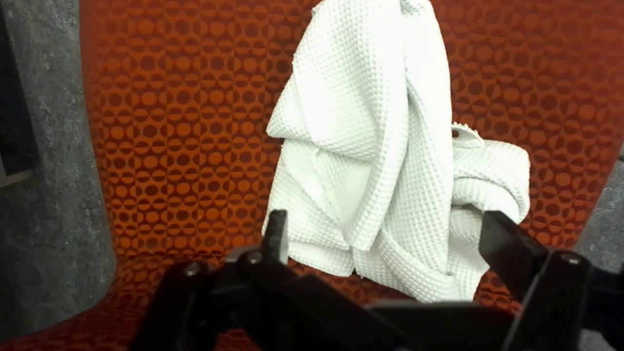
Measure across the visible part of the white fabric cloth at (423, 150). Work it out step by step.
Actual size ≈ 20.9 cm
Opposite edges: (282, 150), (523, 150)
Size in the image = 523 - 282 = 241 px
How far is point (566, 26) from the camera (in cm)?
28.8
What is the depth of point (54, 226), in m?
1.005
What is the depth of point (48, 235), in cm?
101.4
